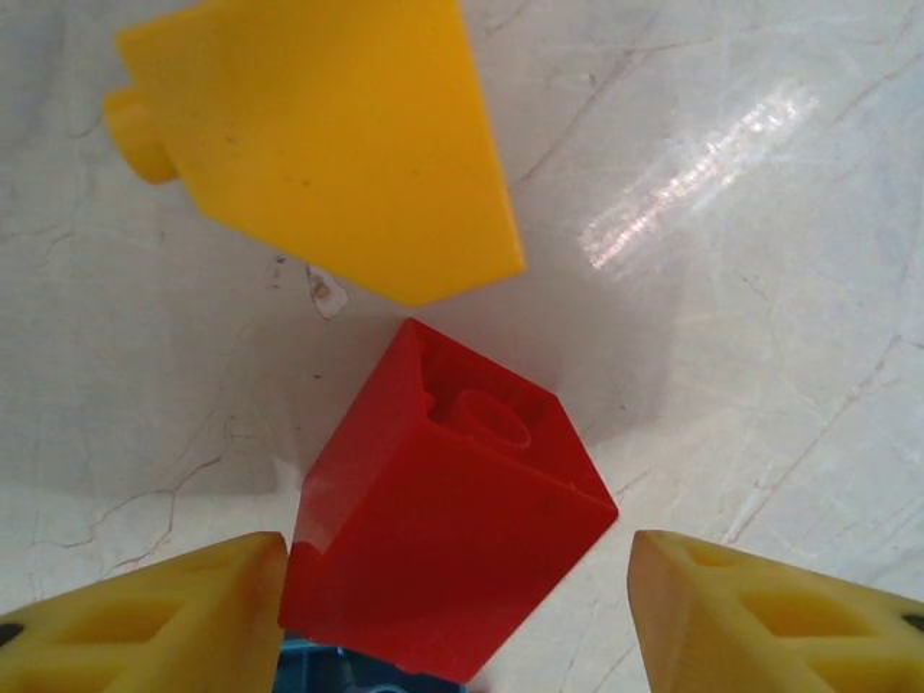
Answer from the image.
Operator: To drag the red lego at (448, 542) across to the yellow lego at (325, 137), does it go up or down in the image?
Robot: up
Operator: Can you say whether moving the gripper left would take it toward the yellow lego at (325, 137)?
Robot: Yes
